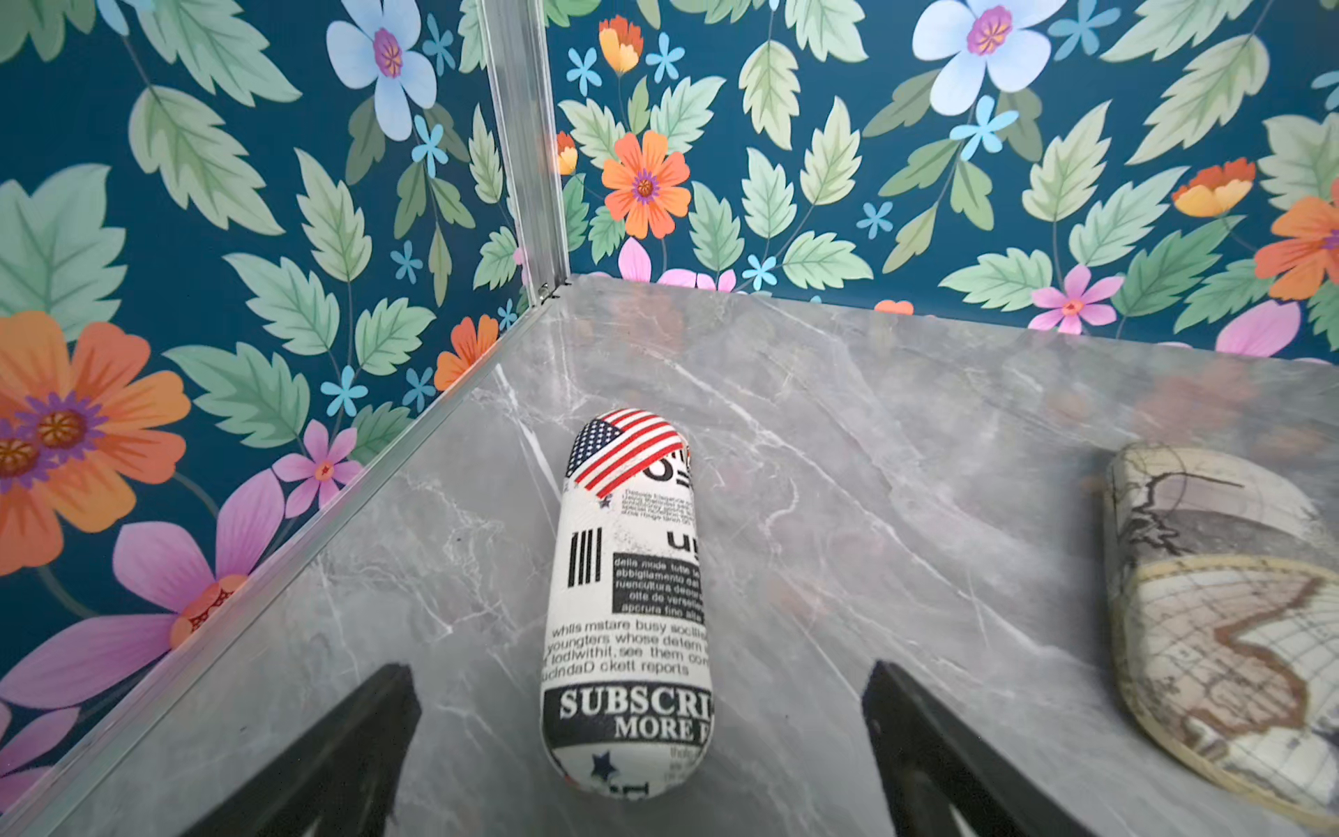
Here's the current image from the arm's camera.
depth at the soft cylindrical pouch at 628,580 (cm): 17.2
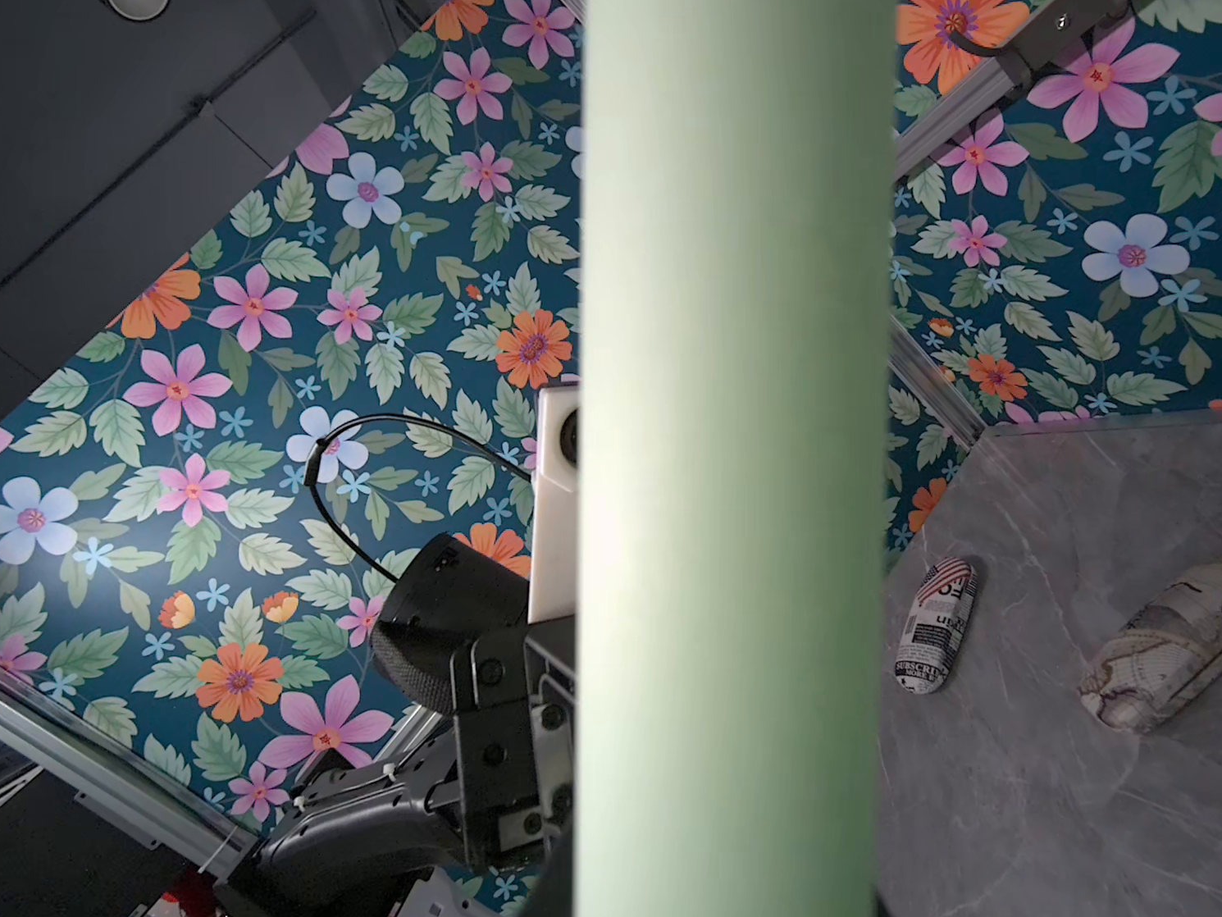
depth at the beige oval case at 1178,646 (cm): 41.6
